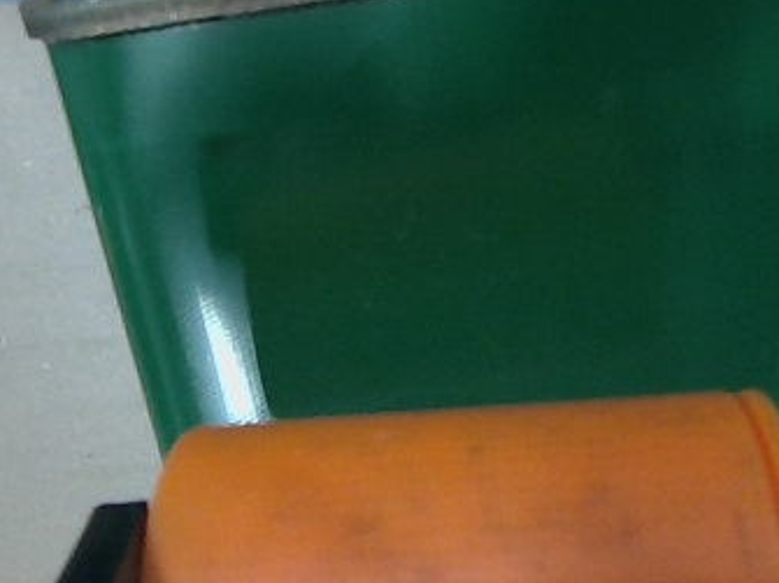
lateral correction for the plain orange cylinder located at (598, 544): 0.5 inches right.
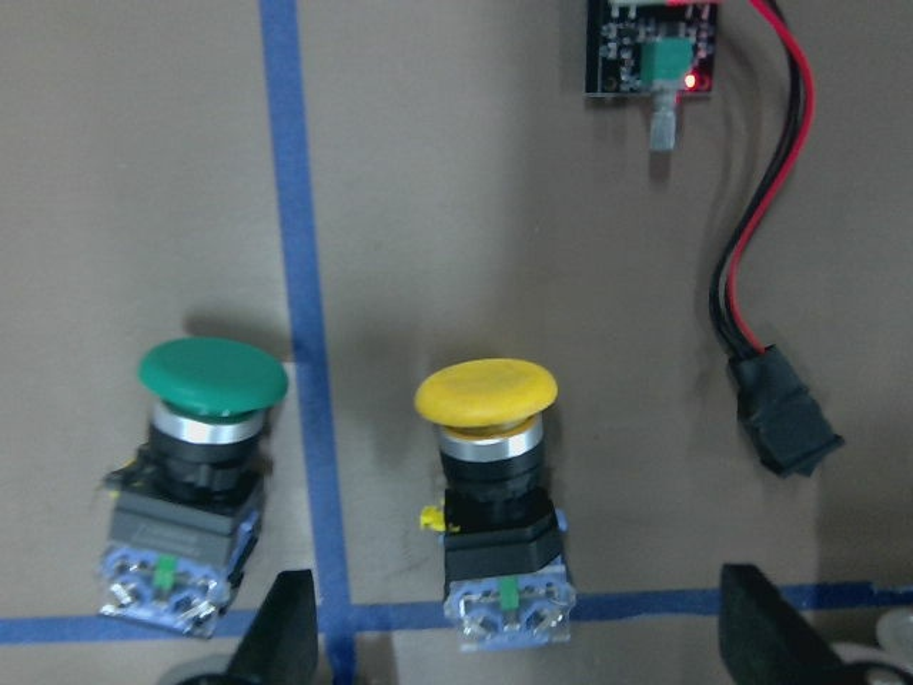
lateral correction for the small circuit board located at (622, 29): 1.2 inches right.
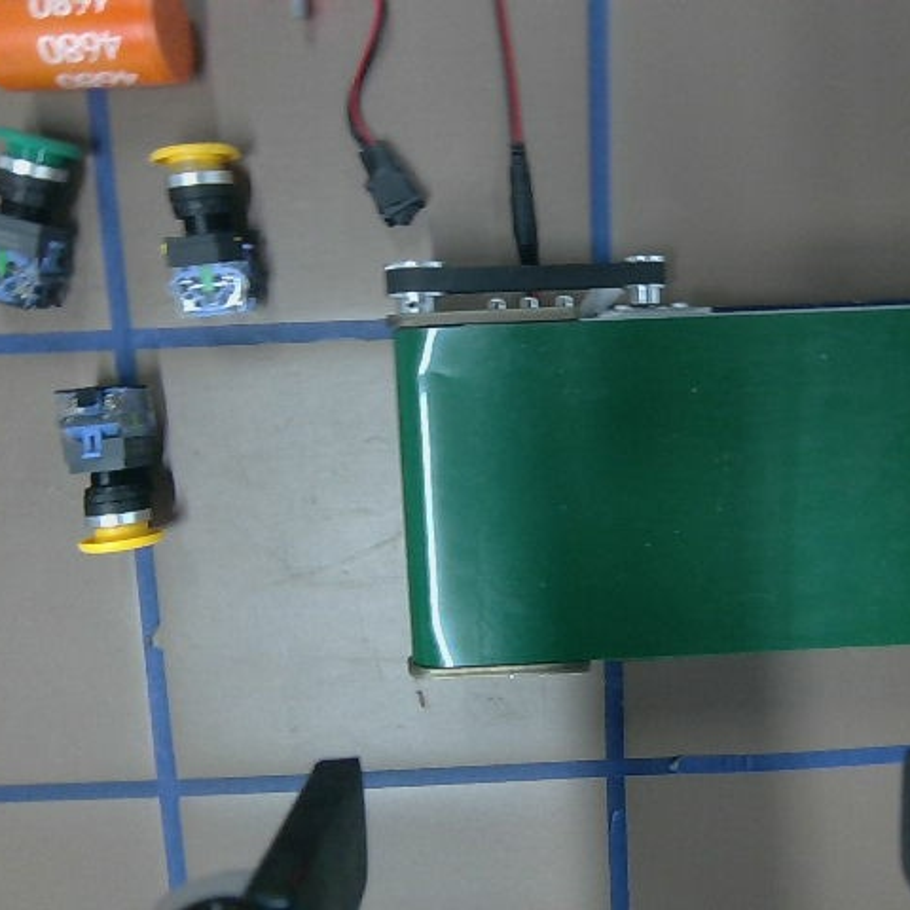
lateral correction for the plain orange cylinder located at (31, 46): 9.5 inches left.
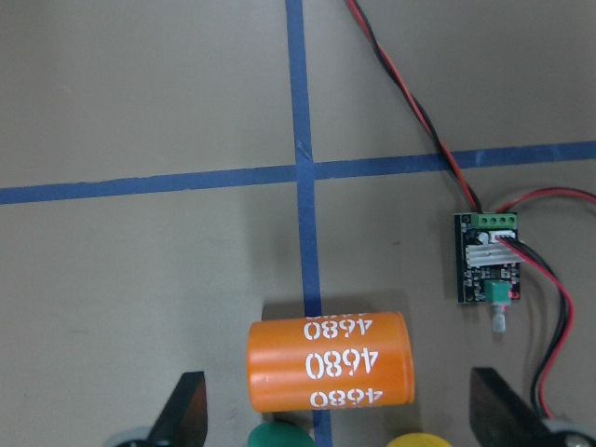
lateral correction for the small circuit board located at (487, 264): 3.5 inches right.
